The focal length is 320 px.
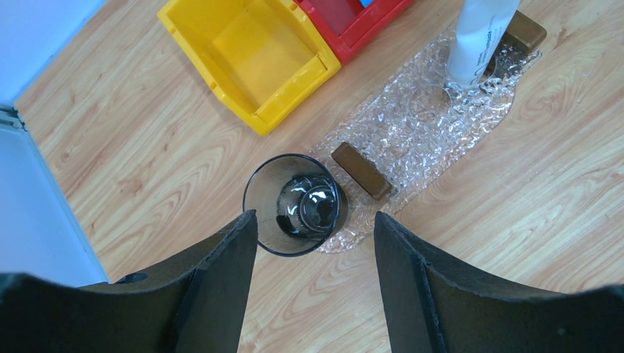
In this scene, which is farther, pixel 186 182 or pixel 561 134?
pixel 186 182

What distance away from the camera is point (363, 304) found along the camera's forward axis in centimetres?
34.0

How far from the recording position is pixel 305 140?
14.91 inches

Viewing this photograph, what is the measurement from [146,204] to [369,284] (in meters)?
0.310

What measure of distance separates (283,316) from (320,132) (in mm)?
216

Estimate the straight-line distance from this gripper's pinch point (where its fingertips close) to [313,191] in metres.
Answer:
0.200

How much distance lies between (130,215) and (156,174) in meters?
0.068

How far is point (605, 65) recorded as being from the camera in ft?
0.997

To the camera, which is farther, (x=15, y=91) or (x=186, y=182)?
(x=15, y=91)

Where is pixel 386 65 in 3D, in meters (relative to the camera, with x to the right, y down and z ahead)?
(0.079, -0.130, 0.362)

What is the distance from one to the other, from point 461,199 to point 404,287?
258 mm

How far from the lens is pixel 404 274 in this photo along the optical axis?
98 mm

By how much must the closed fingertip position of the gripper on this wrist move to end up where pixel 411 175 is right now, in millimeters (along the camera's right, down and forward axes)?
(101, -22, 189)

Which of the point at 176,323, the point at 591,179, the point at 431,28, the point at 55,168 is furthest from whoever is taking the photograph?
the point at 55,168

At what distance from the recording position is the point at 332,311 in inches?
13.69

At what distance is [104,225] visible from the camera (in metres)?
0.444

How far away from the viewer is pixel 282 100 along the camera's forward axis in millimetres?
347

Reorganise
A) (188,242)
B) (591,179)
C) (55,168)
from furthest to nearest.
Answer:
(55,168), (188,242), (591,179)

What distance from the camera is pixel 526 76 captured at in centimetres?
32.2

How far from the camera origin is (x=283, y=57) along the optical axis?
0.396 m

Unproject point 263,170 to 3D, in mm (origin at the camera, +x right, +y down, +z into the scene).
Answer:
(-45, -8, 264)

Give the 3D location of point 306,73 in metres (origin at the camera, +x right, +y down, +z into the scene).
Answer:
(-0.012, -0.113, 0.340)

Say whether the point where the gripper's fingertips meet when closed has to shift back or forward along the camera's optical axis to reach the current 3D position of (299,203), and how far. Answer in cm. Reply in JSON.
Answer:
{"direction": "forward", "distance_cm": 20.2}

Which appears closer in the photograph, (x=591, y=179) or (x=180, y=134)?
(x=591, y=179)

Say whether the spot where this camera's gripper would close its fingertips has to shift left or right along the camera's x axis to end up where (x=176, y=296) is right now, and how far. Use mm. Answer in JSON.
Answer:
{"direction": "left", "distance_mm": 26}

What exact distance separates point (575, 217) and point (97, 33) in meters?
0.671

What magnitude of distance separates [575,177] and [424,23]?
0.221 metres
